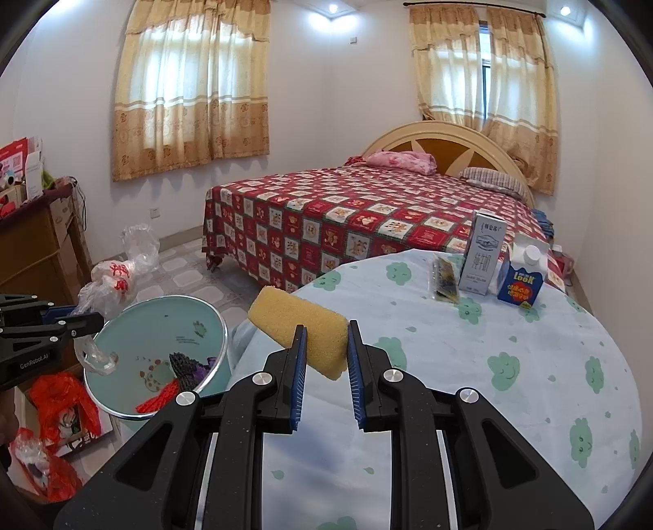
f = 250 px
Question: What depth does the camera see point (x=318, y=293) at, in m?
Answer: Point (x=318, y=293) sits about 0.350 m away.

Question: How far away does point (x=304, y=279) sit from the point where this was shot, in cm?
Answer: Somewhere near 97.6 cm.

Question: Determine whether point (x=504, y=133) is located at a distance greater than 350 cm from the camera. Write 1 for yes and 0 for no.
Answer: 0

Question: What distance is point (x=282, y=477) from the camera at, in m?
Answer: Close to 0.125 m.

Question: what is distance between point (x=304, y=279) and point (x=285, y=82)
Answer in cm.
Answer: Around 242.3 cm, point to point.

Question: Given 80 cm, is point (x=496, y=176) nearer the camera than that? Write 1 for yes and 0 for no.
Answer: 0

